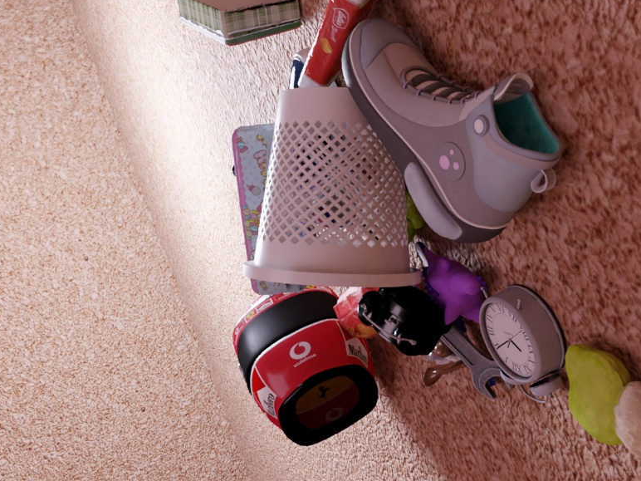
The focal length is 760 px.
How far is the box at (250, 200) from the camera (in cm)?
95.4
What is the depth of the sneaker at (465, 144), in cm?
69.1
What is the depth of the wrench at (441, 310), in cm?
89.4
